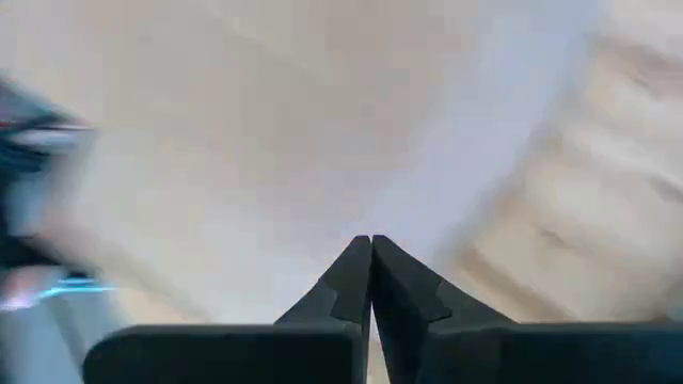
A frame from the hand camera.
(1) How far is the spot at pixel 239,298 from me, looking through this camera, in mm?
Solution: About 519 millimeters.
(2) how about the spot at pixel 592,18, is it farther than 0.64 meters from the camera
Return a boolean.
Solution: False
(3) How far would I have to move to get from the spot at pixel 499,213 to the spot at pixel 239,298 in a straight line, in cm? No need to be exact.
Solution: About 38 centimeters.
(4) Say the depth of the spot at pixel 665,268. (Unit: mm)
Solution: About 293 millimeters.
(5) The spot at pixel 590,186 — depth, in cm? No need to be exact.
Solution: About 33 centimeters.
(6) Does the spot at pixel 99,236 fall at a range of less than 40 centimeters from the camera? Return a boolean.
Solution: False
